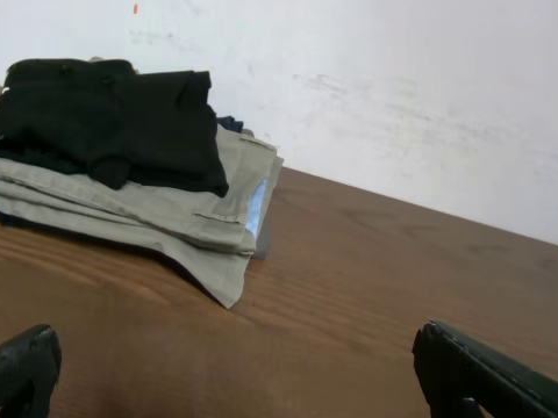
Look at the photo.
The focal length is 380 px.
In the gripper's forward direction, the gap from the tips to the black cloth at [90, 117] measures 253 millimeters.
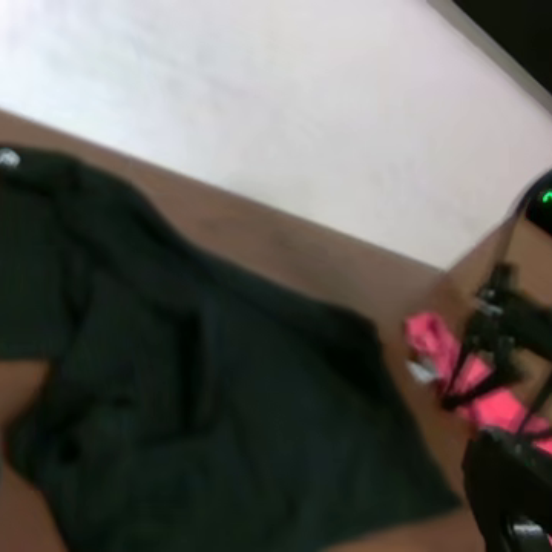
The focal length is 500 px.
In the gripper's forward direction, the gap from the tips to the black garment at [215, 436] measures 240 millimeters.
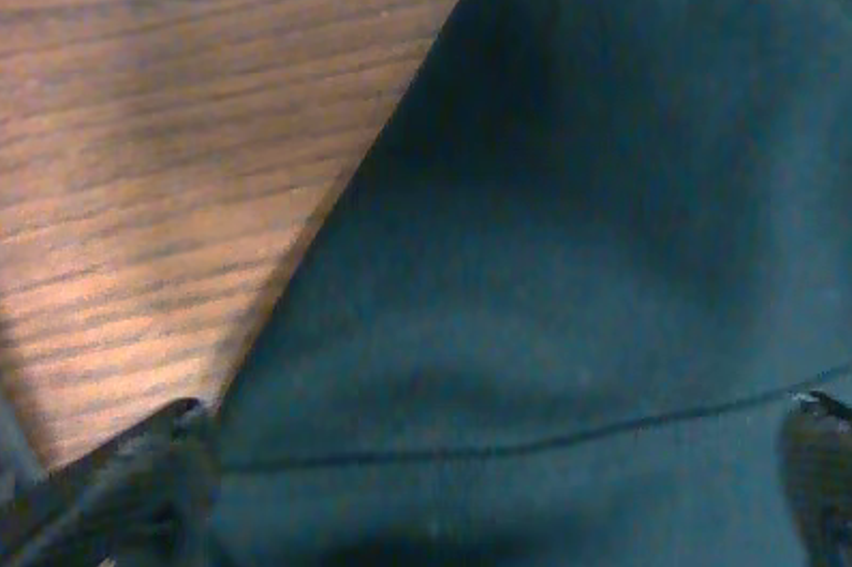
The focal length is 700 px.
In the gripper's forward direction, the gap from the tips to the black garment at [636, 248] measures 66 millimeters.
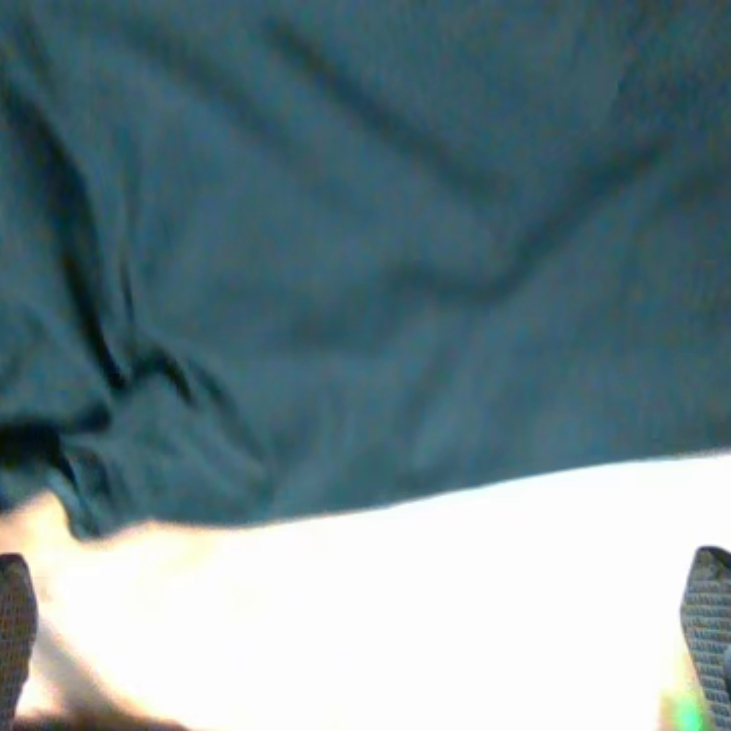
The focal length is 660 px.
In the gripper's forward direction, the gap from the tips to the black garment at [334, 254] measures 234 millimeters.
